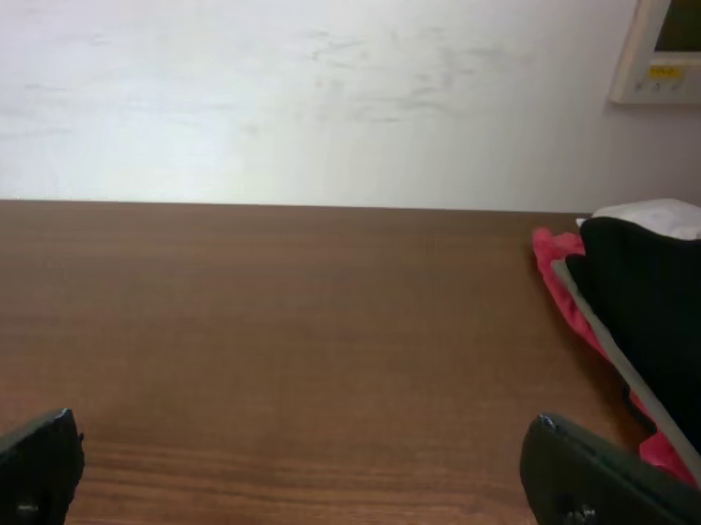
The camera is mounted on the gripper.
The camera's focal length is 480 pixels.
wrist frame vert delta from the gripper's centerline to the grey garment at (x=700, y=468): 14.3 cm down
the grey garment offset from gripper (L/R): 22.2 cm right
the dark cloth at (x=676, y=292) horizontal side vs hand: right
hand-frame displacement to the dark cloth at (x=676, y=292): 29.6 cm right, 10.6 cm down, 25.8 cm forward
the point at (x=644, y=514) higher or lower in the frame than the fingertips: lower
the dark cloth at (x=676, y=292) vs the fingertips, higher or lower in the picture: higher
